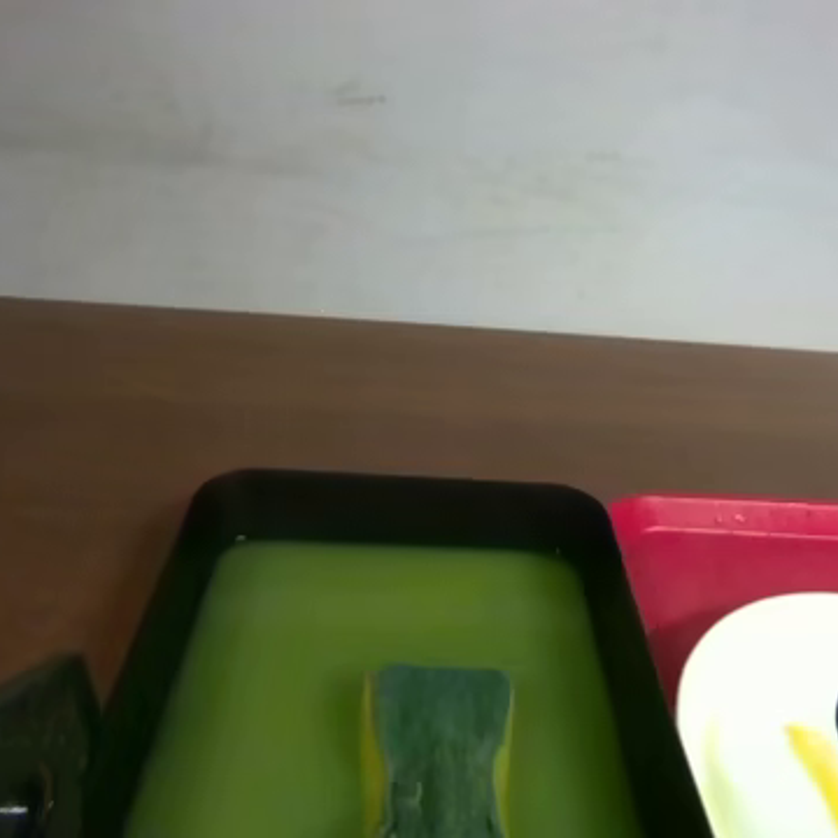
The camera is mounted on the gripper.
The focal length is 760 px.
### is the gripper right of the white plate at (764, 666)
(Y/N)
N

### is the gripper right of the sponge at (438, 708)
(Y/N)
Y

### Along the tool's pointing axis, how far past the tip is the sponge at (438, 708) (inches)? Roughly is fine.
About 5 inches

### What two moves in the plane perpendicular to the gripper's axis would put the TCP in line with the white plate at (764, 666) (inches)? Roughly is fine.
Right by 5 inches and down by 6 inches

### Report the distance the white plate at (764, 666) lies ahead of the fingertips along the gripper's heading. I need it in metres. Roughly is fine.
About 0.17 metres

